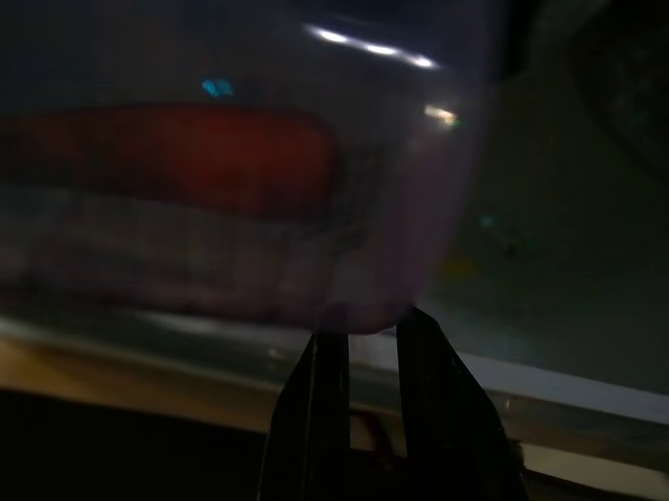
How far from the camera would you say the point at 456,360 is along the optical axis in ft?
0.273
